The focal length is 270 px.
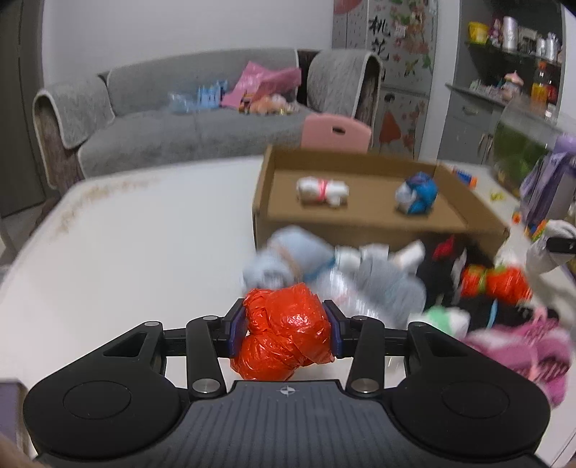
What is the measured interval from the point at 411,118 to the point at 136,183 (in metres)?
1.502

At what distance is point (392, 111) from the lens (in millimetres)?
1300

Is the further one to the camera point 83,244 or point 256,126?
point 256,126

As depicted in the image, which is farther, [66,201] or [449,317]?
[66,201]

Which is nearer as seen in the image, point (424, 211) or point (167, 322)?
point (167, 322)

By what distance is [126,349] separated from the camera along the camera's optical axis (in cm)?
7.9

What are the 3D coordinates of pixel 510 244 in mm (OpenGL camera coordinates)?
(359, 3, -326)

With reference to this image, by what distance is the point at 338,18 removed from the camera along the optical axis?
1.215 meters

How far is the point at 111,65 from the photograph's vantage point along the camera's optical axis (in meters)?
1.117

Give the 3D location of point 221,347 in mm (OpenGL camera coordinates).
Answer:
(-26, -39, -98)

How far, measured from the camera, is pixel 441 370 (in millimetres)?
61

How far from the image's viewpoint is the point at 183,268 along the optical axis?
0.873ft

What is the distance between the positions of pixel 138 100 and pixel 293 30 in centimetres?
103.3

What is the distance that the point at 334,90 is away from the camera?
1.050 metres

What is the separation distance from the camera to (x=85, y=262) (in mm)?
259

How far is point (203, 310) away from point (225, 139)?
3.083ft

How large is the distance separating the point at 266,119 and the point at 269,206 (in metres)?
0.896
